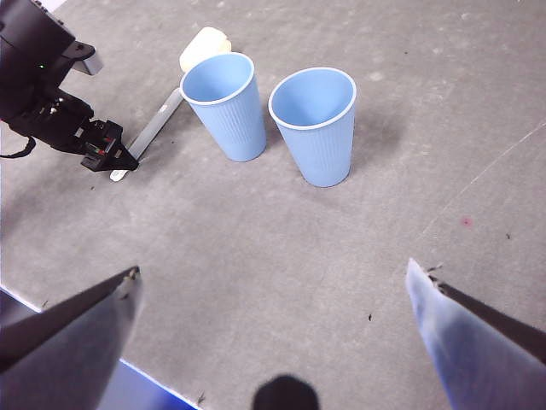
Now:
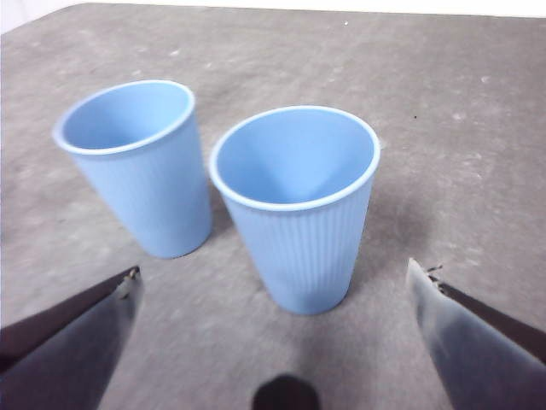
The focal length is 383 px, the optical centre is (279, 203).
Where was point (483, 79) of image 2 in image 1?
[463, 15]
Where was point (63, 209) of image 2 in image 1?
[172, 135]
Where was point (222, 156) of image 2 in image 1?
[273, 101]
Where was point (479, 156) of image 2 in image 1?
[444, 82]
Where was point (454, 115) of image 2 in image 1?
[434, 50]
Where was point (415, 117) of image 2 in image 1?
[405, 53]
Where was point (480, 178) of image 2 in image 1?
[441, 99]
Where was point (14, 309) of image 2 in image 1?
[161, 193]
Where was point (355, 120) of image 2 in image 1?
[345, 75]
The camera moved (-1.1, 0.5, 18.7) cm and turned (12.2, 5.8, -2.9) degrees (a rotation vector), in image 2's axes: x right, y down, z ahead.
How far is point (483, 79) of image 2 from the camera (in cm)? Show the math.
In image 1: (463, 15)
Lens distortion: small
With the camera's turn undone = (463, 15) rotated by (-12.2, -5.8, 2.9) degrees = (412, 121)
Shift in x = 412 − 483 = -71 px
Pixels from centre = 412 − 279 = 133 px
Depth = (focal length × move right − pixels from centre × move ahead) ÷ shift = (383 × (-1.1) − 133 × 18.7) ÷ (-71) = (-421.3 − 2487.1) ÷ (-71) = -2908.4 ÷ (-71) = 41.0 cm
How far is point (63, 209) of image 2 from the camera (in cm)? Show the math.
In image 1: (172, 135)
Lens distortion: small
With the camera's turn undone = (172, 135) rotated by (-12.2, -5.8, 2.9) degrees = (133, 210)
Shift in x = 133 − 63 = 70 px
Pixels from centre = 133 − 279 = -146 px
Depth = (focal length × move right − pixels from centre × move ahead) ÷ shift = (383 × (-1.1) − (-146) × 18.7) ÷ 70 = (-421.3 − (-2730.2)) ÷ 70 = 2308.9 ÷ 70 = 33.0 cm
